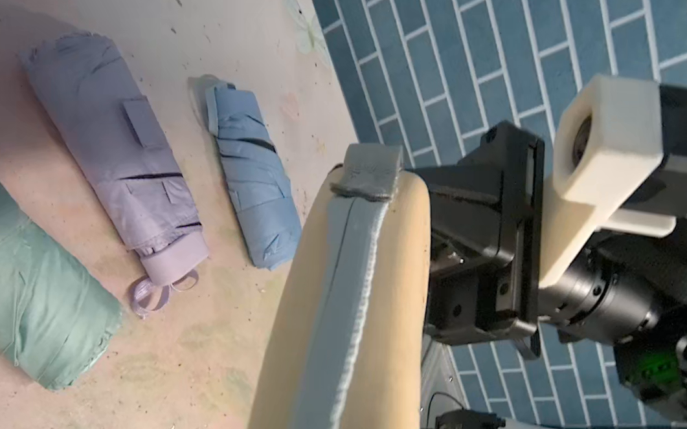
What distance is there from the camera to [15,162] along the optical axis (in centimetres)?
25.9

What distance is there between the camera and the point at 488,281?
20.1 cm

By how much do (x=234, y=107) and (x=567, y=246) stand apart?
0.306 metres

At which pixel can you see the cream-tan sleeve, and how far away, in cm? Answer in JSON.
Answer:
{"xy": [388, 363], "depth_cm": 8.0}

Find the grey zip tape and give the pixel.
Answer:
(331, 323)

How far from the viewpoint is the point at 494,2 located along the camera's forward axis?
622 millimetres

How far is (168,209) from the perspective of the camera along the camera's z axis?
0.992 ft

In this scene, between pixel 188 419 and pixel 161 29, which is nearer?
pixel 188 419

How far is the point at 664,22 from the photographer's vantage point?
21.75 inches

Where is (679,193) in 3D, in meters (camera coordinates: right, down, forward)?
(0.108, -0.005, 0.144)

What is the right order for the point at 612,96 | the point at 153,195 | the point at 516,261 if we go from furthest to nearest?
1. the point at 153,195
2. the point at 516,261
3. the point at 612,96

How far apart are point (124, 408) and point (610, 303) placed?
11.78 inches

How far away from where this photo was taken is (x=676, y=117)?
0.140 m

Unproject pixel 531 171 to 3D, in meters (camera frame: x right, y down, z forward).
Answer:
(0.087, -0.017, 0.209)

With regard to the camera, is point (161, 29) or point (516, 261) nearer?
point (516, 261)

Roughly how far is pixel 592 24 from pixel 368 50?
0.304m

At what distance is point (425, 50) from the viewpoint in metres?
0.678

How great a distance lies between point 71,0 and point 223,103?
0.124m

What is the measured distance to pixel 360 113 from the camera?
2.451 ft
